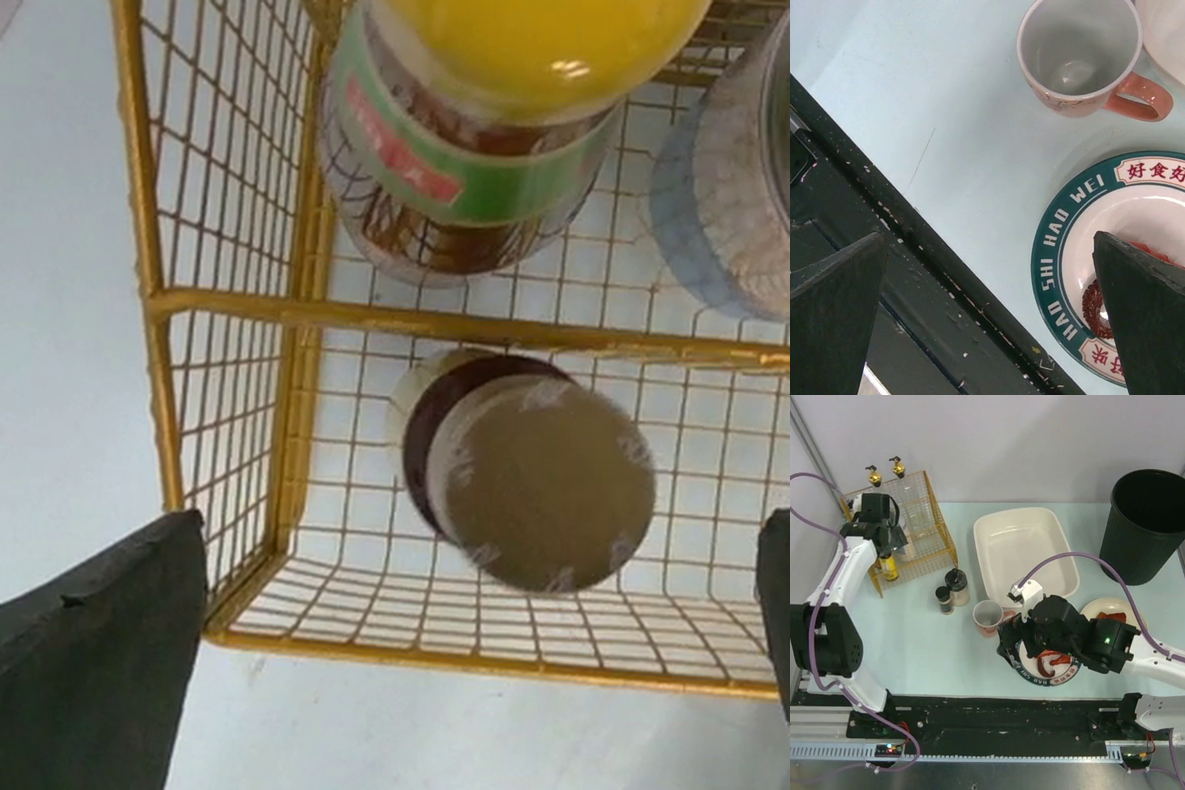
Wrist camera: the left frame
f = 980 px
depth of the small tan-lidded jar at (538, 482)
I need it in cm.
12.4cm
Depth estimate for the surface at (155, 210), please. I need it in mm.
153mm
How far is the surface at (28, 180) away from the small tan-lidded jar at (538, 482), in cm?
25.3cm
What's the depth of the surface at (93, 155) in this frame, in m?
0.321m
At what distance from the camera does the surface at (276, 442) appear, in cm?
28.4cm
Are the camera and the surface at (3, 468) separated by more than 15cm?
yes
